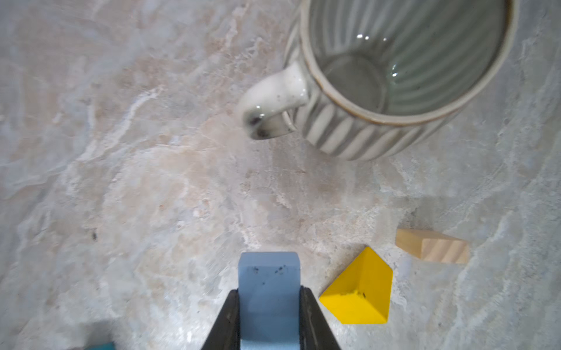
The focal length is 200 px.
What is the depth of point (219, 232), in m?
0.168
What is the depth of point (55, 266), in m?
0.177
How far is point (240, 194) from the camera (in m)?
0.166
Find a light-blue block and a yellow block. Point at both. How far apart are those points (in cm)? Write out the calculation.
Light-blue block: at (267, 271), depth ≈ 8.9 cm
Yellow block: at (355, 298), depth ≈ 13.6 cm
Difference in the image plane ≈ 7.0 cm
Depth difference = 13.6 - 8.9 = 4.7 cm
Straight-line distance = √(difference in the image plane² + depth difference²) = √(7.0² + 4.7²) = 8.4 cm
